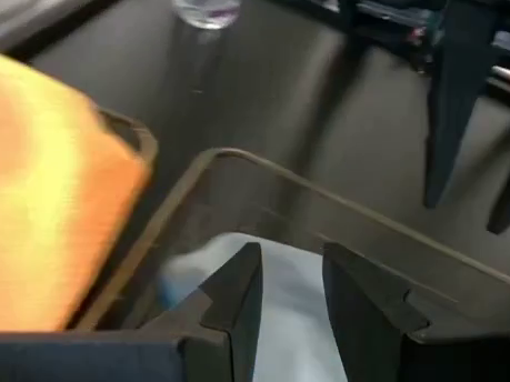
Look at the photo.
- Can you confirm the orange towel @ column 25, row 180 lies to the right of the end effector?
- no
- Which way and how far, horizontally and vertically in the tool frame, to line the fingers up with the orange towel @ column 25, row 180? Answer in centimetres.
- 8.5 centimetres left / 2.1 centimetres up
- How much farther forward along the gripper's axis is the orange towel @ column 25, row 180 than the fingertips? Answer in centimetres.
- 1.1 centimetres
